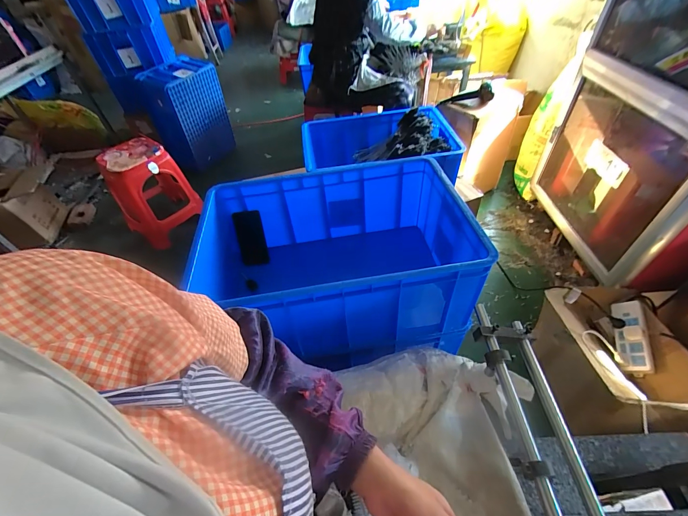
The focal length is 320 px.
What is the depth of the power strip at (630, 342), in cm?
100.9
